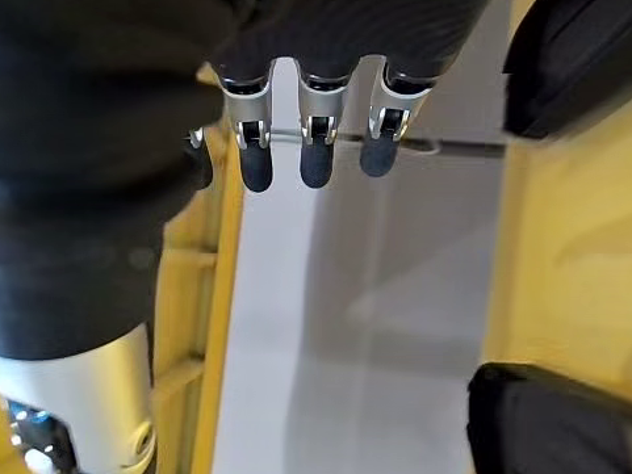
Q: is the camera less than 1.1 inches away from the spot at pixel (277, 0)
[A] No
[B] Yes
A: A
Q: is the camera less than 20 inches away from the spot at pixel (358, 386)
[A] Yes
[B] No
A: B
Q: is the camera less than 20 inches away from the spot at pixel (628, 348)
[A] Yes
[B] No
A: A
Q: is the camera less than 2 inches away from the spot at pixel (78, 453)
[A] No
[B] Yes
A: A
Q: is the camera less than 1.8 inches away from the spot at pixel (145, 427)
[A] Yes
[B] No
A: B
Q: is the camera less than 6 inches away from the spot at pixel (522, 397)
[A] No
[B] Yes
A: A
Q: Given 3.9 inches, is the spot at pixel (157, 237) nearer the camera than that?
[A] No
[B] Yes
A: B
